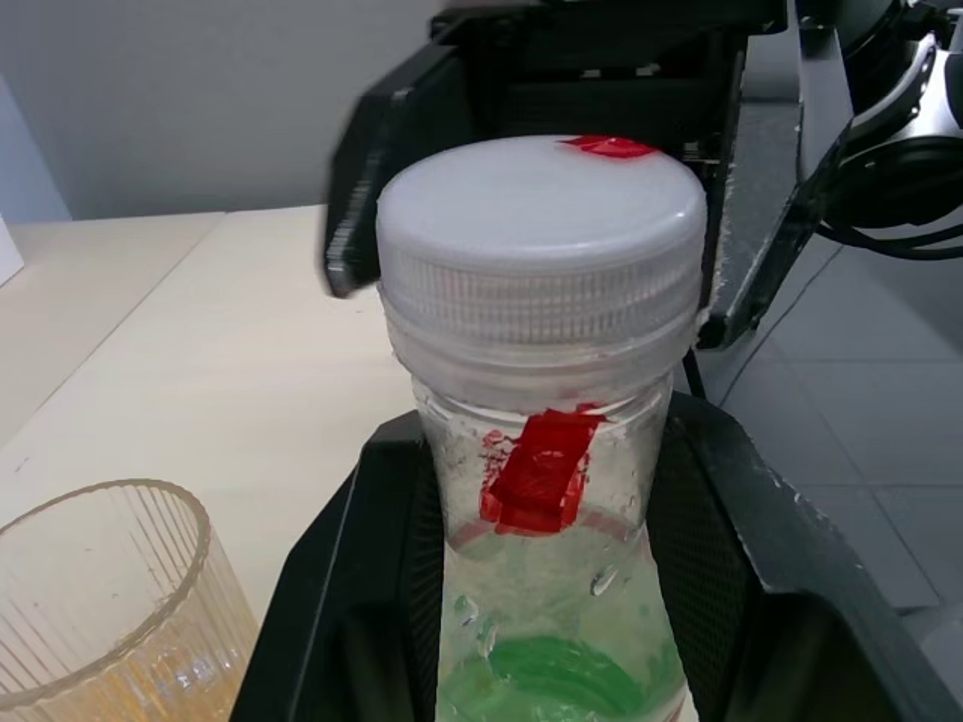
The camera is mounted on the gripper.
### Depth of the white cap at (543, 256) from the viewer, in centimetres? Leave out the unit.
5.5

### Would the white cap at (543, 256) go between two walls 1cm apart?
No

